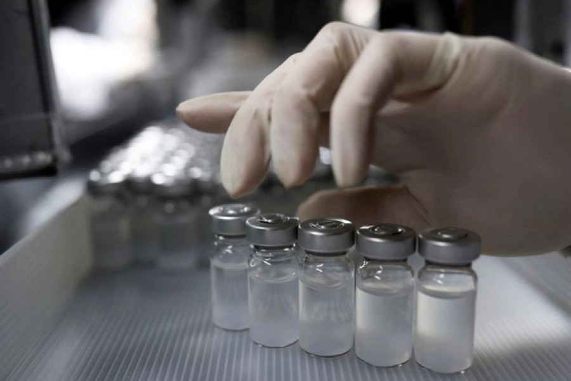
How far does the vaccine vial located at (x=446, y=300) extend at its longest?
1.4 inches
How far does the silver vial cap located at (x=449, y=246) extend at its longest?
0.6 inches
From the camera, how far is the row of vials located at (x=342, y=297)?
8.0 inches
